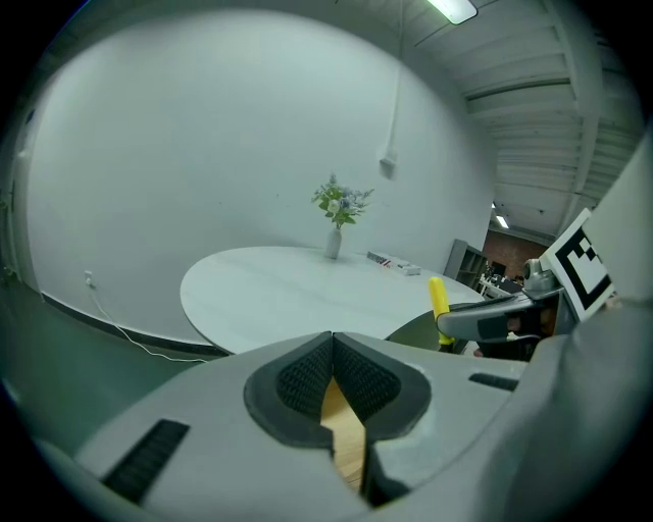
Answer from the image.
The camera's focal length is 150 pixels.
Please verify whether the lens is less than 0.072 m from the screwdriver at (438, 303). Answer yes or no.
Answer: no
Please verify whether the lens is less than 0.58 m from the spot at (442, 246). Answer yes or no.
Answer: no
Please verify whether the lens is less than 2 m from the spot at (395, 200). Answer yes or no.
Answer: yes
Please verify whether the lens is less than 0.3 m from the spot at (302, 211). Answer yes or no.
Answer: no
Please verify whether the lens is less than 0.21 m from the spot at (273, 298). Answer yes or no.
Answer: no
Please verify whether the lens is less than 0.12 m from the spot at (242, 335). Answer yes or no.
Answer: no
